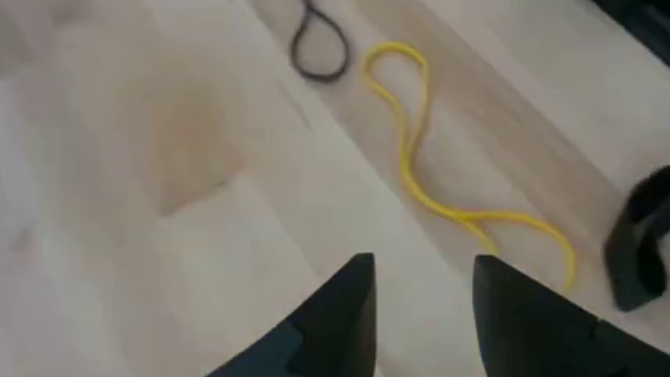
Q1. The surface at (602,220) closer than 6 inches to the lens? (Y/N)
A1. N

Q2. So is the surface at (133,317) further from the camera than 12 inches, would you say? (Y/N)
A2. N

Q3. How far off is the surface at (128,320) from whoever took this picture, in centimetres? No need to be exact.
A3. Roughly 21 centimetres from the viewpoint.

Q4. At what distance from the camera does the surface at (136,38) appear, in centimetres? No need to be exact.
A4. About 27 centimetres from the camera.

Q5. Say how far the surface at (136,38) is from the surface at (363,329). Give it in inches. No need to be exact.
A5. roughly 9 inches

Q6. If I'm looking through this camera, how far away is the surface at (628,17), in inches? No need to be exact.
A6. The surface at (628,17) sits about 9 inches away.

